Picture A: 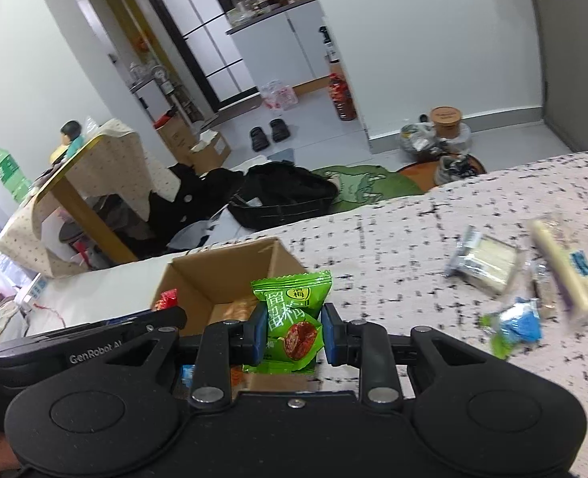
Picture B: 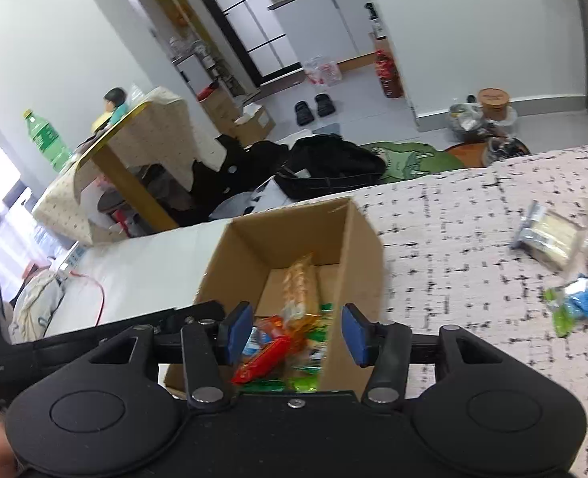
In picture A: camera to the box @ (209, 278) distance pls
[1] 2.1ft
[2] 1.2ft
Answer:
2
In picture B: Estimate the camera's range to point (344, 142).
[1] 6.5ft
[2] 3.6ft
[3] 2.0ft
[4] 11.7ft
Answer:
2
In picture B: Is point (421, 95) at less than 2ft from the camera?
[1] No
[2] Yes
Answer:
1
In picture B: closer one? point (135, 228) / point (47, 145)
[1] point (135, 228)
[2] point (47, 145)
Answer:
2
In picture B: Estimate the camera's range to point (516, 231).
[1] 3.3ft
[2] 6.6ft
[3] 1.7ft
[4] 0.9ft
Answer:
4
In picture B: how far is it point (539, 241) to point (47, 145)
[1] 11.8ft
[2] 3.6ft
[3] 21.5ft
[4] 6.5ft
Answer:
2
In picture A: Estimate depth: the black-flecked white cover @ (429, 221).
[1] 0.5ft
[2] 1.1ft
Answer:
2
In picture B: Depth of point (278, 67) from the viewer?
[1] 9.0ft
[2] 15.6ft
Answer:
1
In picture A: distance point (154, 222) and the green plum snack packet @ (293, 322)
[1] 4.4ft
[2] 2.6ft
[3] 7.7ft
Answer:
1
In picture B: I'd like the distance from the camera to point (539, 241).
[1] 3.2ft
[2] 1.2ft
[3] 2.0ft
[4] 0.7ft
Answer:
4
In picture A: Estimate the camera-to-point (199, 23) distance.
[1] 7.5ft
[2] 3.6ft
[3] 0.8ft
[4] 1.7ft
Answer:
1
